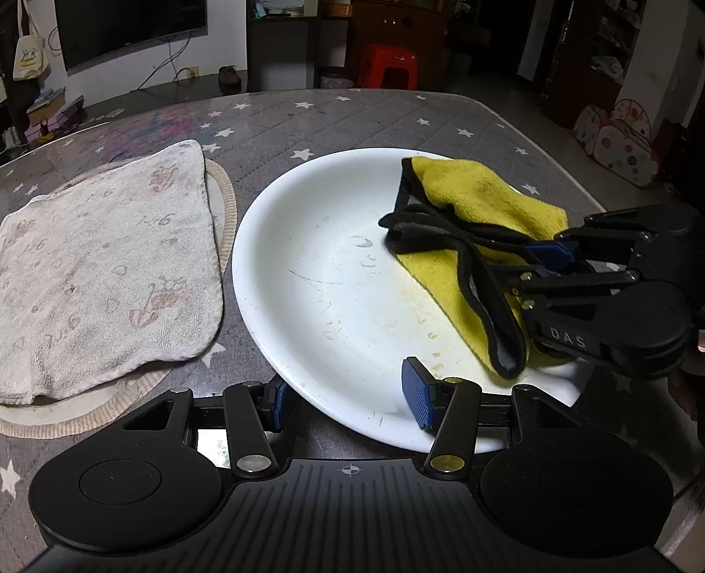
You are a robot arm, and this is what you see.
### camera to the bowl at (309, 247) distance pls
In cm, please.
21 cm from the camera.

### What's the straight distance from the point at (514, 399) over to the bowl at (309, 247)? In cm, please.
Just about 16 cm.

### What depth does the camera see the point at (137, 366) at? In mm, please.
152 mm or so.

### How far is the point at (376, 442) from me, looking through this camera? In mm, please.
Maybe 145 mm.

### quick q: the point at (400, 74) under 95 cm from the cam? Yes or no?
No.

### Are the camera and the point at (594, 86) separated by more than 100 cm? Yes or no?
Yes.

